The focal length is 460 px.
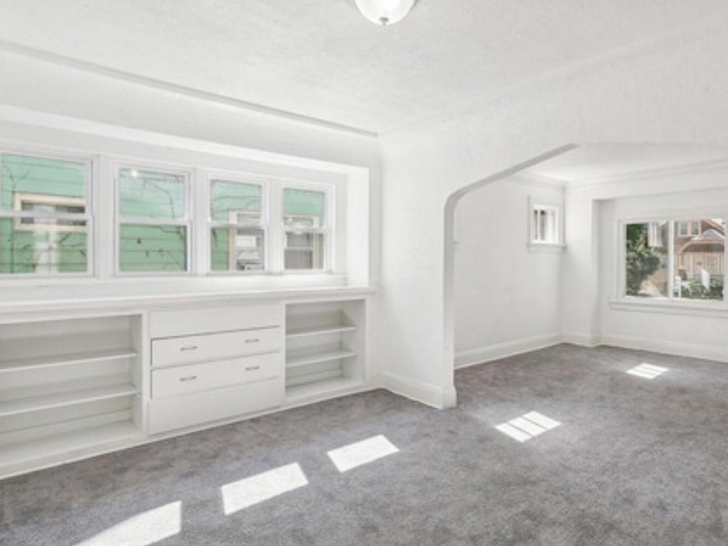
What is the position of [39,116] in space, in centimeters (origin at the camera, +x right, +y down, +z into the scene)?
(-220, -108, 339)

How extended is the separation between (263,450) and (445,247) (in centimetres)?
227

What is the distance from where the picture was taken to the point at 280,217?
492cm

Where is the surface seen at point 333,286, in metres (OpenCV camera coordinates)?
(-0.30, 0.14, 5.20)

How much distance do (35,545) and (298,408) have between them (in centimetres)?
215

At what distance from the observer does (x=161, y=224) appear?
4317 mm

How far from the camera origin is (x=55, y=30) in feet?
8.99

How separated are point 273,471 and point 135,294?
80.3 inches

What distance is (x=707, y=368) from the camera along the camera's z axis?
5304mm

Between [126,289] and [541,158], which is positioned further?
[126,289]

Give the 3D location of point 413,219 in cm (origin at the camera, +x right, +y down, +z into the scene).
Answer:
(53, -54, 451)

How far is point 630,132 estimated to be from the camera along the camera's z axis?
106 inches

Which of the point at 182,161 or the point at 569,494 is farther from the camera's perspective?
the point at 182,161

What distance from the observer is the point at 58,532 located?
2.51m

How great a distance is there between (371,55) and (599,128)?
1566 mm

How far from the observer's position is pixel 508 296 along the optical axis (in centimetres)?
640

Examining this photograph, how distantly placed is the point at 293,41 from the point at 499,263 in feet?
14.6

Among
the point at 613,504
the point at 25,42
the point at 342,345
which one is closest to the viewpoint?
the point at 613,504

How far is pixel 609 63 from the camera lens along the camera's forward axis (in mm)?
2741

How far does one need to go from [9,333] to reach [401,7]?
3.49 meters

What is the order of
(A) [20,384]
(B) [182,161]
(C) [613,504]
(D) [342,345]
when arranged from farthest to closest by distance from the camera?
(D) [342,345] > (B) [182,161] > (A) [20,384] > (C) [613,504]

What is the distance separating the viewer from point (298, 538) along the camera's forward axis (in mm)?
2341

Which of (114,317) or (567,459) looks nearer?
(567,459)
